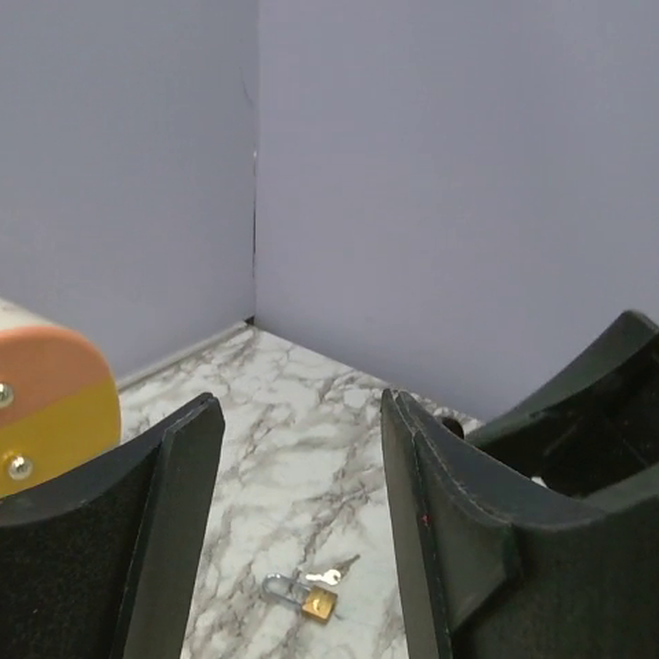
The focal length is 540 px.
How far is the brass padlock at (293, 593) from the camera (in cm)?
54.7
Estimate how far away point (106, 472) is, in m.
0.087
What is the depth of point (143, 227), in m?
0.784
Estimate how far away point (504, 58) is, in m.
0.656
